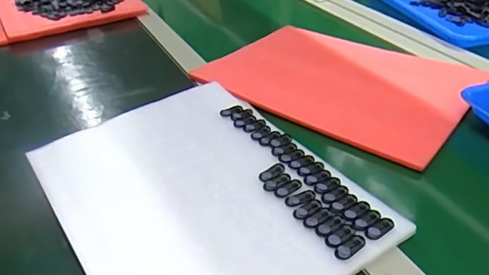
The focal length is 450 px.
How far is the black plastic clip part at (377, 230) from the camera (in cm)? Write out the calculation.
Edge pixels: (366, 237), (392, 220)
Physical span ≈ 2.7 cm
Span in pixels = sqrt((392 - 366)^2 + (237 - 220)^2) = 31 px
Depth = focal length * physical span / span in pixels = 450 * 2.7 / 31 = 39.2 cm
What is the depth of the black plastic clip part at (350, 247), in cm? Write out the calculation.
Edge pixels: (336, 257), (364, 238)
Physical span ≈ 2.9 cm
Span in pixels = sqrt((364 - 336)^2 + (257 - 238)^2) = 34 px
Depth = focal length * physical span / span in pixels = 450 * 2.9 / 34 = 38.4 cm
